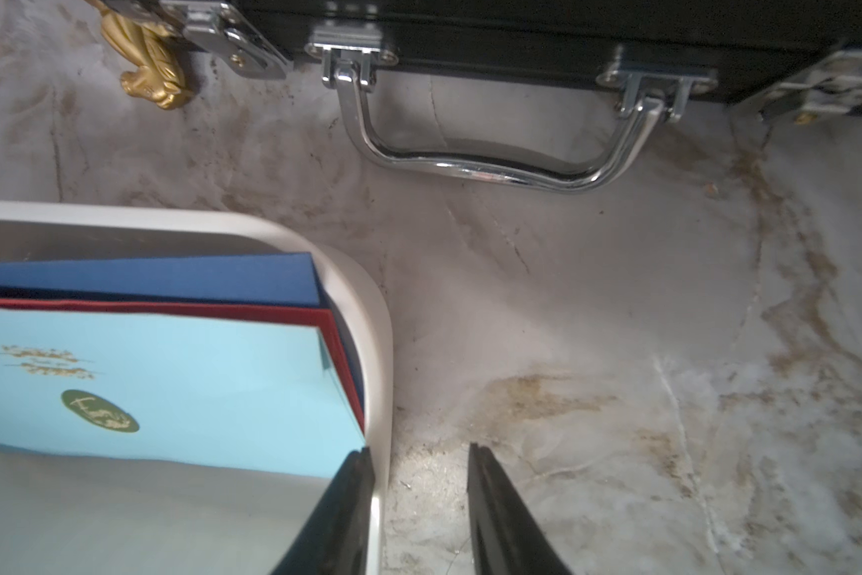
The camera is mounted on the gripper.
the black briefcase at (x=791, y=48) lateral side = right
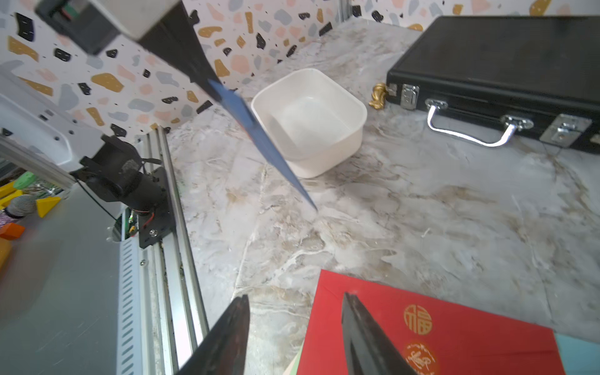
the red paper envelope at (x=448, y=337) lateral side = right
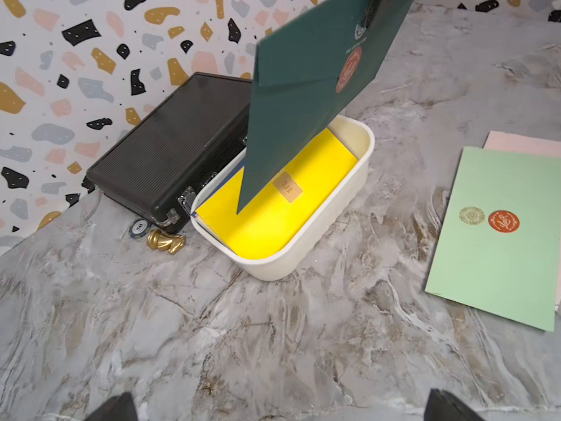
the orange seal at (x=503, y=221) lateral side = right
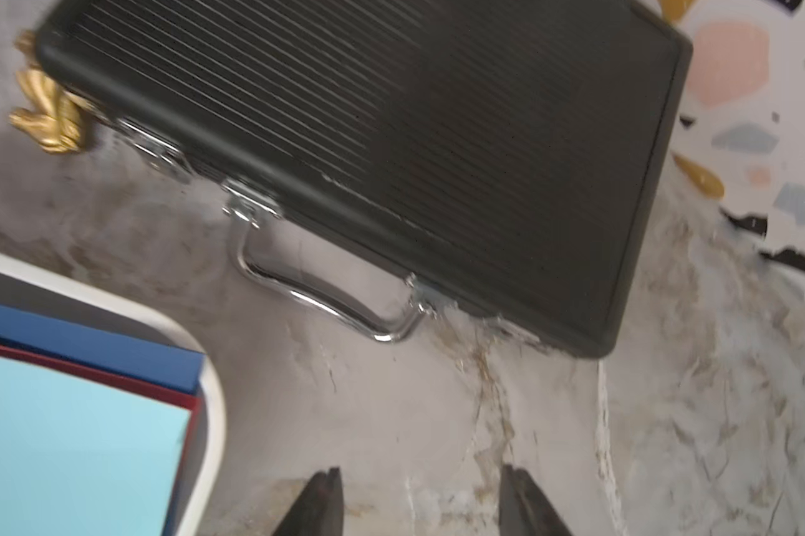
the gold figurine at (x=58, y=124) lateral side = left
